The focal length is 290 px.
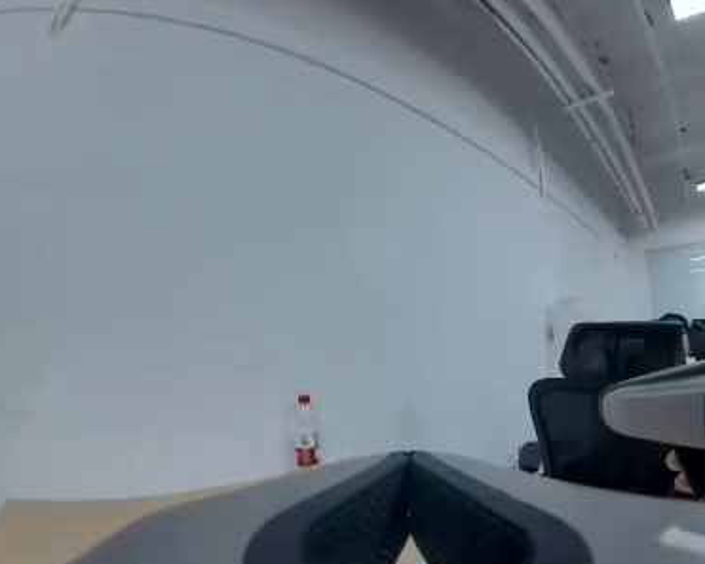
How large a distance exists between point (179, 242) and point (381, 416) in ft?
2.567

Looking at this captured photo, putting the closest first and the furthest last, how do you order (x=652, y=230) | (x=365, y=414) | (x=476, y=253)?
1. (x=365, y=414)
2. (x=476, y=253)
3. (x=652, y=230)

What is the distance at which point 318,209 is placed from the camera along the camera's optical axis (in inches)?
35.47

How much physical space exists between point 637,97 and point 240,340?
4.680 m

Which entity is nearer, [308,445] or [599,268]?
[308,445]

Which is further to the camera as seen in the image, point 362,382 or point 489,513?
point 362,382

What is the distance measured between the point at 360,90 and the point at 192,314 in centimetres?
101.1

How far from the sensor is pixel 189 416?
0.637 m

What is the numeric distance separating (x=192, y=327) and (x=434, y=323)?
0.807m

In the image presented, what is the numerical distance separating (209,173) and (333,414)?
0.770 metres

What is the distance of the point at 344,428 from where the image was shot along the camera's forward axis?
2.687 ft

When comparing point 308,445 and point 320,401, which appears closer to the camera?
point 308,445

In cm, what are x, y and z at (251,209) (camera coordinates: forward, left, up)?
(80.2, 28.3, 20.3)

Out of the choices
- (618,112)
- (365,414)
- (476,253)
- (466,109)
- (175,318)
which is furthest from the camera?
(618,112)

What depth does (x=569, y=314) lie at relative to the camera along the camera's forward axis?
1408 mm

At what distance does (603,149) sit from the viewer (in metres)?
1.918

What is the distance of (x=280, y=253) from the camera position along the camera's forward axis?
32.43 inches

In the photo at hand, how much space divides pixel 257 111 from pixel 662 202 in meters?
5.906

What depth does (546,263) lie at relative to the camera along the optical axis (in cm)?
165.8

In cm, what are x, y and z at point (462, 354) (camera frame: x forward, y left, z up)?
(111.4, -45.9, -30.3)

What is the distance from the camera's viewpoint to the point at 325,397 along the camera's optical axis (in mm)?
811

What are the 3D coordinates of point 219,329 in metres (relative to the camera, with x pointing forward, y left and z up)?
(0.714, 0.342, -0.115)

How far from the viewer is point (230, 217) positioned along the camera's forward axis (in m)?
0.772
